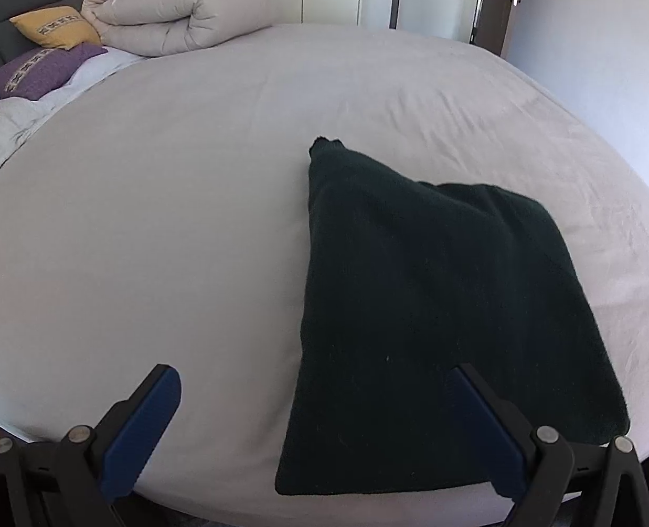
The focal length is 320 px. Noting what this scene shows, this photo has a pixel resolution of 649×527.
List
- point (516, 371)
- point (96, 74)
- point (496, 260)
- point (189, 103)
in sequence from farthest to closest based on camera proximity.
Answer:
point (96, 74) → point (189, 103) → point (496, 260) → point (516, 371)

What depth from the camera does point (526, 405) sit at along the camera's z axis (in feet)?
0.497

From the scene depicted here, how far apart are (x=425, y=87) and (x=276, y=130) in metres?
0.386

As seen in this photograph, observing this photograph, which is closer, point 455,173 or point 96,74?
point 455,173

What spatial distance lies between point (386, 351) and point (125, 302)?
218 millimetres

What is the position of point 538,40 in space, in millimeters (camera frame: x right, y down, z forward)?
(1399, -1451, 1356)

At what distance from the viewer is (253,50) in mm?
837

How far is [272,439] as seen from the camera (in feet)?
0.578

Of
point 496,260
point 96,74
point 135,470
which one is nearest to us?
point 135,470

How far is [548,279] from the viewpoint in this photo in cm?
20.5

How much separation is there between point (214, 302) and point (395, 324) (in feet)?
0.464

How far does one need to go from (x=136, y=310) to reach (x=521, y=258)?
1.038 feet

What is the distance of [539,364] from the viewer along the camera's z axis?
16.7cm

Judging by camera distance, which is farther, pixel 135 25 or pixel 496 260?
pixel 135 25

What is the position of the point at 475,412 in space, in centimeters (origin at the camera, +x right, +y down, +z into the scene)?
(4.7, 4.5, 8.3)

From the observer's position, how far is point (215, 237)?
0.291m

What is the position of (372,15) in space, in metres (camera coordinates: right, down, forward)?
(0.414, -2.037, 2.055)

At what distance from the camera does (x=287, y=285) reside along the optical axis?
0.838 ft

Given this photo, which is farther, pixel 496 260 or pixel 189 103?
pixel 189 103

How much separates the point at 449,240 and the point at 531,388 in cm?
12.2

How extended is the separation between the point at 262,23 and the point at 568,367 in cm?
156.1

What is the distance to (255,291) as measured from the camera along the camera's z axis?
25.1cm

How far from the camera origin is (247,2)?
3.098 feet
